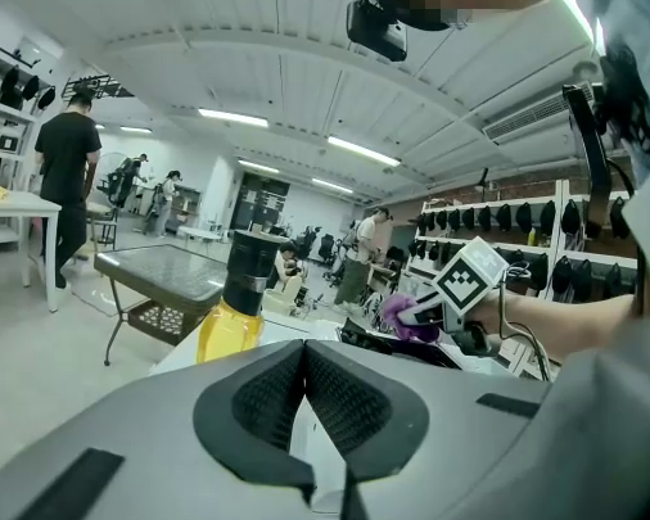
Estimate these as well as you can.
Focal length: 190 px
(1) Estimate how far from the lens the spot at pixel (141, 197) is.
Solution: About 3.41 metres
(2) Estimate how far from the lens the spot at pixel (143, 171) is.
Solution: About 3.25 metres
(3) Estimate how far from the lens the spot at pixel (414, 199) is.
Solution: About 4.11 metres
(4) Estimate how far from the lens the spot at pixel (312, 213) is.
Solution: About 4.92 metres
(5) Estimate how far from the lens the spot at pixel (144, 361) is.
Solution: About 0.83 metres
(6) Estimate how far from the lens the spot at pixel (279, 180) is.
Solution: About 4.69 metres
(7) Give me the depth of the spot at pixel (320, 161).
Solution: About 4.45 metres
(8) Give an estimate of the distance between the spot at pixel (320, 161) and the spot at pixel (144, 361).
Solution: About 4.88 metres
